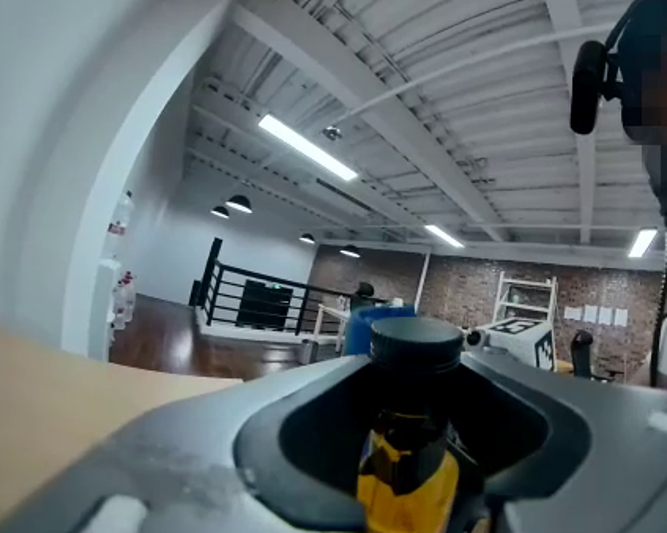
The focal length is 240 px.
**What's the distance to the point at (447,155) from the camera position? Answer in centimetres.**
234.1 centimetres

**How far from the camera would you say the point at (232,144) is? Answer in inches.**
165.8 inches

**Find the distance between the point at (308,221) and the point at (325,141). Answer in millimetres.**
2875 millimetres

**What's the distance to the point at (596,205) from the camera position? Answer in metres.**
1.948 metres

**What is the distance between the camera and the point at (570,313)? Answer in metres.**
2.841 metres

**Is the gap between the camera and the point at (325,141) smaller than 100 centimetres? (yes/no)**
no

